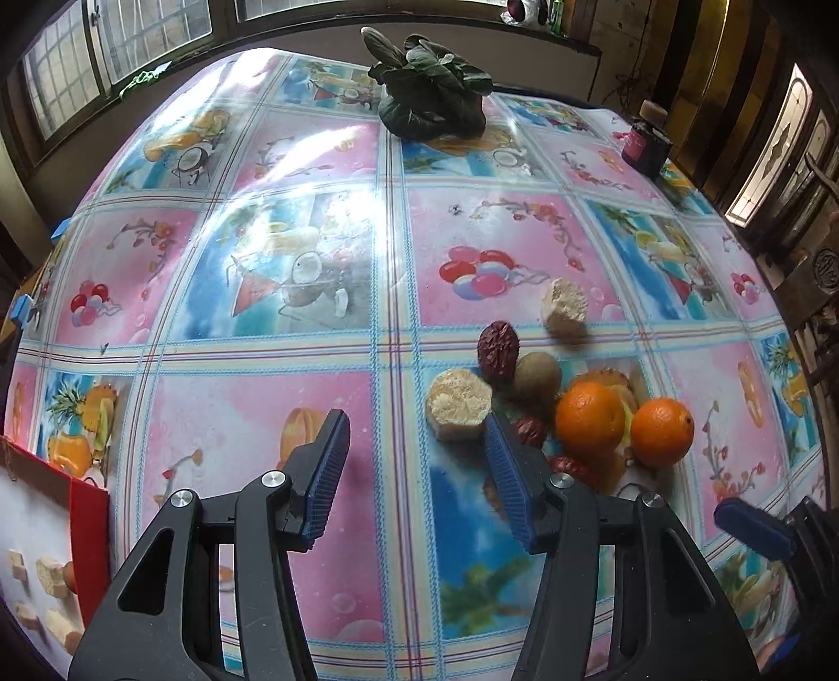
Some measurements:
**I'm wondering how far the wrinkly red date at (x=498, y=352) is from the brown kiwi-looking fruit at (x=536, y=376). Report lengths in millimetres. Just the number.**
20

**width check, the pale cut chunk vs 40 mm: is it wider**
no

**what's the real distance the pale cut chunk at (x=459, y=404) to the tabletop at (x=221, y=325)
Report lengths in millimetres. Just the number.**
135

